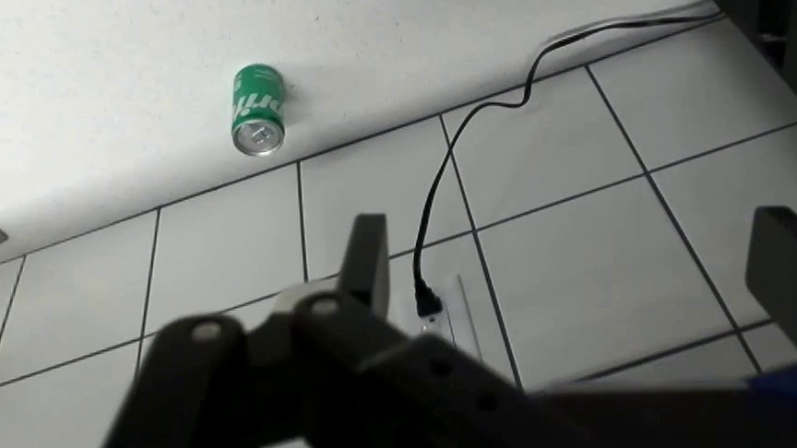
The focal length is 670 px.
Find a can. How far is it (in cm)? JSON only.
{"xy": [256, 113], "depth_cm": 72.8}
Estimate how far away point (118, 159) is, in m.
0.850
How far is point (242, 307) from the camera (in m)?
0.773
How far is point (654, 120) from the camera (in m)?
0.802
